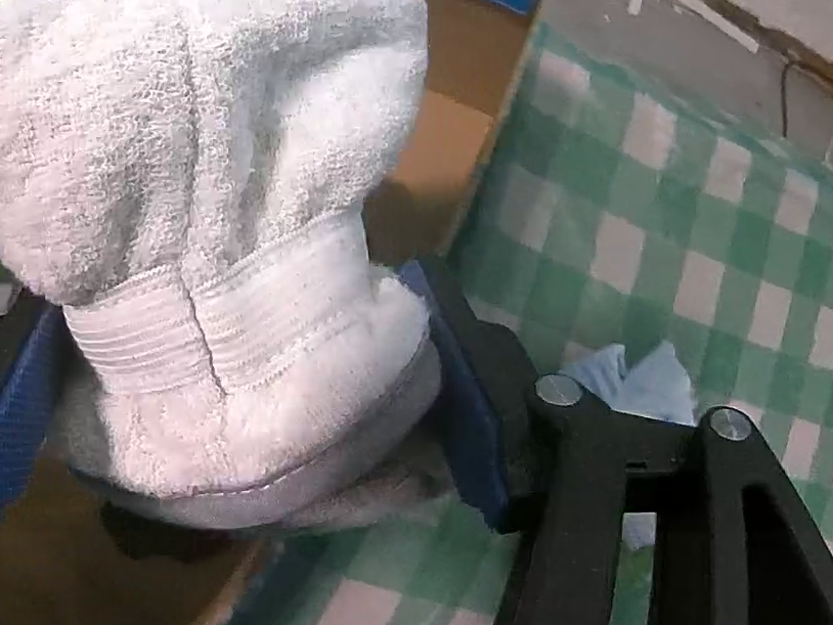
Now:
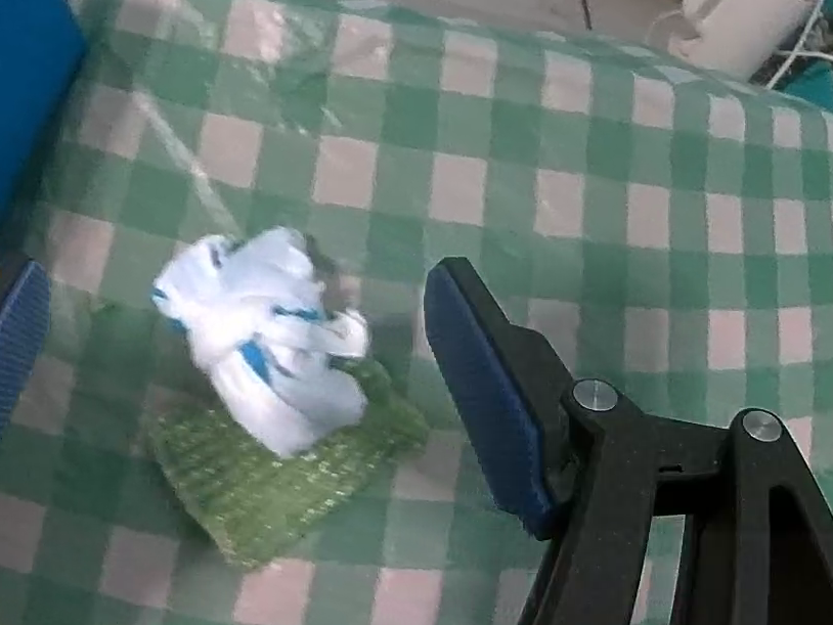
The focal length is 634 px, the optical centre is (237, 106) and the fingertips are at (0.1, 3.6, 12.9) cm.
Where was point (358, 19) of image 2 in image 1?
[726, 142]
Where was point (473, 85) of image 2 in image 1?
[795, 221]
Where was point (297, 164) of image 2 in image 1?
[666, 275]
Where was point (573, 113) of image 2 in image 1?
out of view
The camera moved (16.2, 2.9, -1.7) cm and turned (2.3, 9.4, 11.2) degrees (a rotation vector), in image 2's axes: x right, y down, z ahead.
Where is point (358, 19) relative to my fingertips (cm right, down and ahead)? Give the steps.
Same point in image 1: (726, 142)
Lens distortion: too large to triangulate
Estimated depth ≈ 33.6 cm
Right of the camera ≈ 6.6 cm
Down from the camera ≈ -4.7 cm
Offset = (right, down, depth) − fingertips = (6.6, -4.7, 33.6) − (0.1, 3.6, 12.9) = (6.5, -8.3, 20.7) cm
Between the fingers? no
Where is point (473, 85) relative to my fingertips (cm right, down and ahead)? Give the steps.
Same point in image 1: (795, 221)
Lens distortion: too large to triangulate
Estimated depth ≈ 32.4 cm
Right of the camera ≈ 12.7 cm
Down from the camera ≈ -1.1 cm
Offset = (right, down, depth) − fingertips = (12.7, -1.1, 32.4) − (0.1, 3.6, 12.9) = (12.6, -4.7, 19.5) cm
Between the fingers? no
